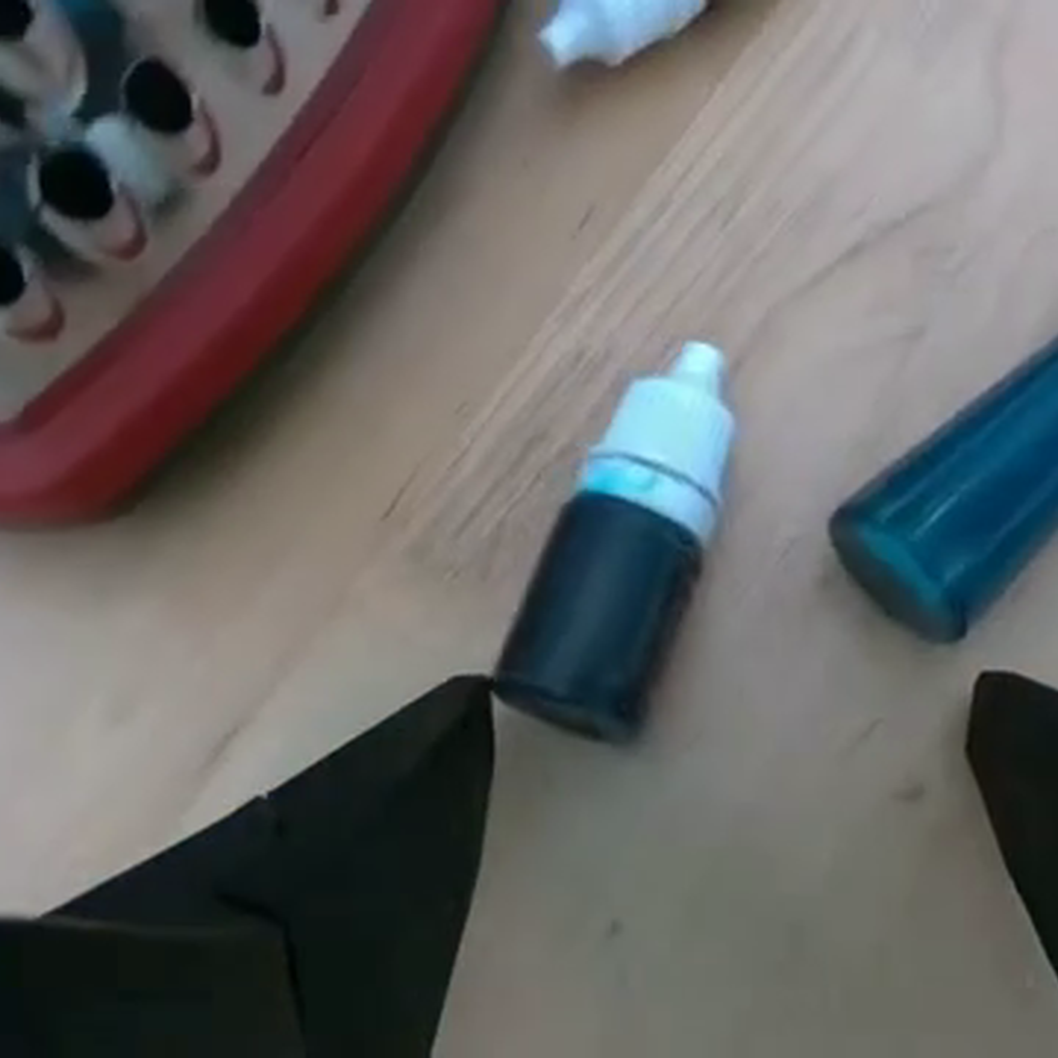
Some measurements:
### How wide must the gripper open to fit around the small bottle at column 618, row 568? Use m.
0.017 meters.

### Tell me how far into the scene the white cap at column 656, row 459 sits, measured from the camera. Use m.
0.111 meters.

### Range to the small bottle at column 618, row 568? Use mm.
106 millimeters.

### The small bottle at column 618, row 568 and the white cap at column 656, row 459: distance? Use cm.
1.4 centimeters.

